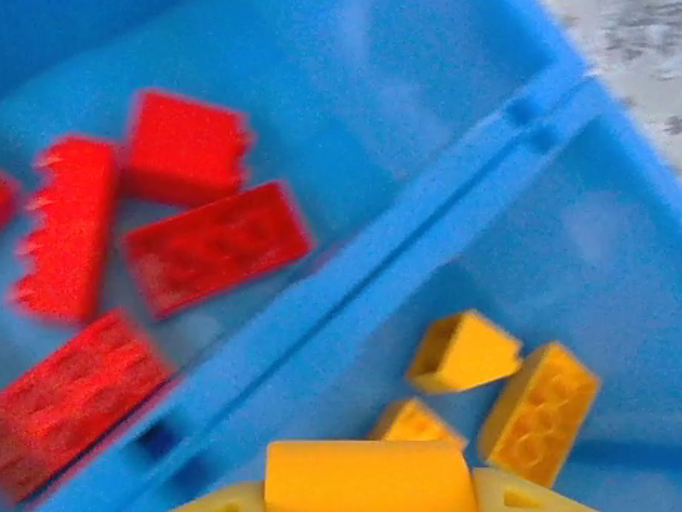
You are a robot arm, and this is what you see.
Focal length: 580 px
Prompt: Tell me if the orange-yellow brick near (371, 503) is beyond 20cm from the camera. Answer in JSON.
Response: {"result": false}

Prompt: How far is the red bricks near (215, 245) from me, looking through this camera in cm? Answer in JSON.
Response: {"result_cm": 22.1}

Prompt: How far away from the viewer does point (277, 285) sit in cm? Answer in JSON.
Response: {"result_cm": 23.8}

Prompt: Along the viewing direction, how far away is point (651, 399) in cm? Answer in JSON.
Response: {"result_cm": 24.1}

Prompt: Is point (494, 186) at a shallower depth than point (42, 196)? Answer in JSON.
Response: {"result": true}

